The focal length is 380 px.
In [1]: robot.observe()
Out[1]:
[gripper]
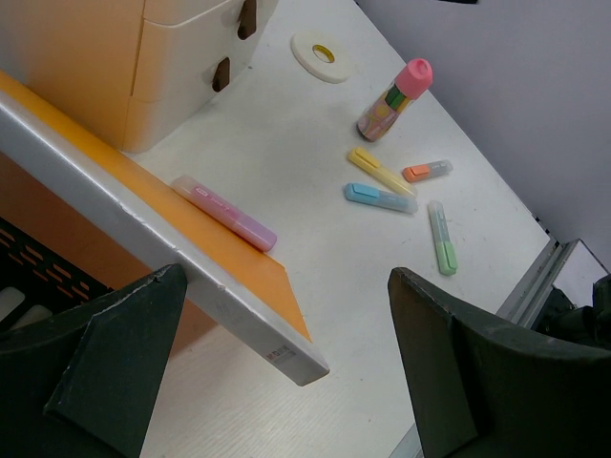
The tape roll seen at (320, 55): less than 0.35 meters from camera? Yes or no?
No.

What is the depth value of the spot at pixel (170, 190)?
Approximately 0.370 meters.

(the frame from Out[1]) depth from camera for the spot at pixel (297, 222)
Approximately 0.439 meters.

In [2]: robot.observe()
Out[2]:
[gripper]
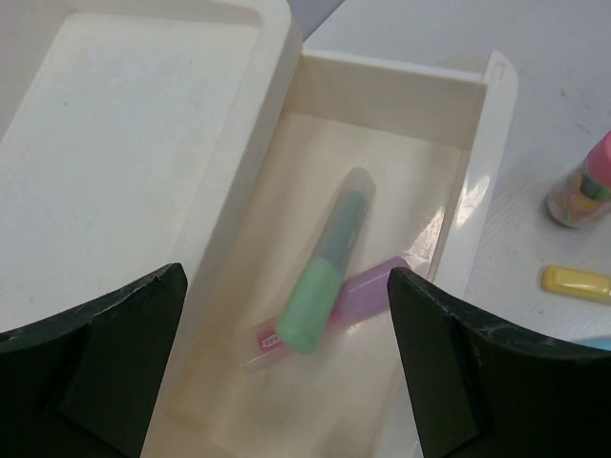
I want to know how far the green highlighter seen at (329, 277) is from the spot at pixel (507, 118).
Approximately 0.120 meters.

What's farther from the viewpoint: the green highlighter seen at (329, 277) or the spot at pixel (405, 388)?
The green highlighter seen at (329, 277).

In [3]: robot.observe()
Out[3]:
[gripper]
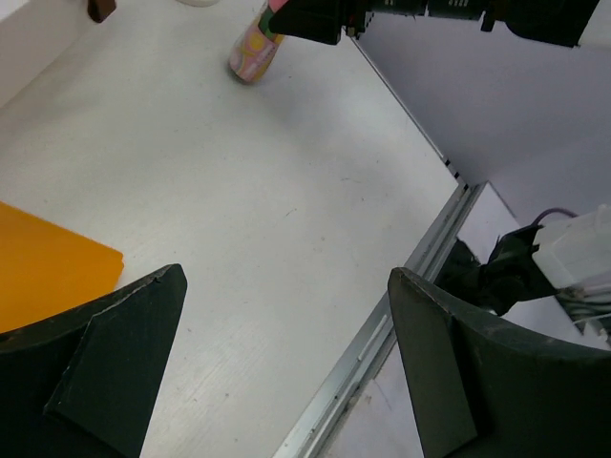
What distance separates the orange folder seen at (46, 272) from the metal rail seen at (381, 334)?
Approximately 0.354 meters.

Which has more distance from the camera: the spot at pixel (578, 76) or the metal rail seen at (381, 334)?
The spot at pixel (578, 76).

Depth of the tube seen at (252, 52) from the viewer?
Approximately 0.423 meters.

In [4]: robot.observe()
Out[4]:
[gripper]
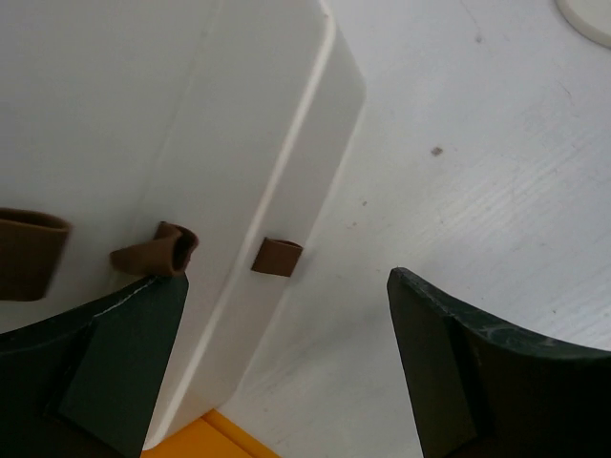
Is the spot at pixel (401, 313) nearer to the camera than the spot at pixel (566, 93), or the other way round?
The spot at pixel (401, 313).

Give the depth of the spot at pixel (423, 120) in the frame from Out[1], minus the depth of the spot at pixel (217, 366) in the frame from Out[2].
0.445 meters.

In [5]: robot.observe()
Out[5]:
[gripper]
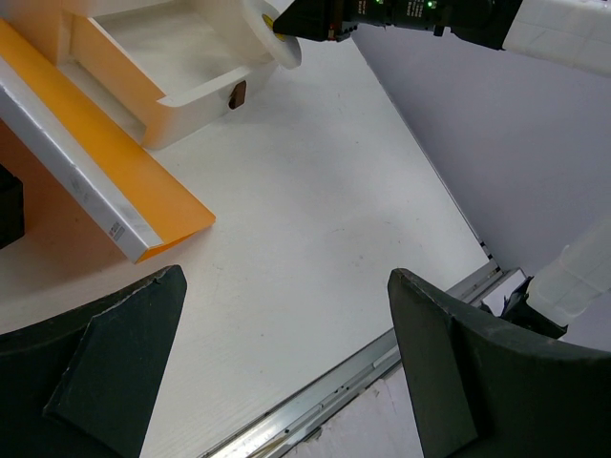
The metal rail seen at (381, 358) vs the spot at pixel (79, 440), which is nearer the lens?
The spot at pixel (79, 440).

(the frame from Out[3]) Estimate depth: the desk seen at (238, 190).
Approximately 0.409 meters.

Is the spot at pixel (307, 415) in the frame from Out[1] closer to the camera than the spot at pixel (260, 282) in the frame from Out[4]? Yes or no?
No.

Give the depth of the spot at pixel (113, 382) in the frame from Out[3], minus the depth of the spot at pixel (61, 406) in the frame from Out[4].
0.022 meters.

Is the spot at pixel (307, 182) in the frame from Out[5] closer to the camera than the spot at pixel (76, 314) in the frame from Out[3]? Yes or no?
No.

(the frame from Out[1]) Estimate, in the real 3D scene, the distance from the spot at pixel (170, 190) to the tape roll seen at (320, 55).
Approximately 0.390 meters.

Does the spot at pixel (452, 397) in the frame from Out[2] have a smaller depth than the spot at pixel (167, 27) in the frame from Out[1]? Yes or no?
Yes.

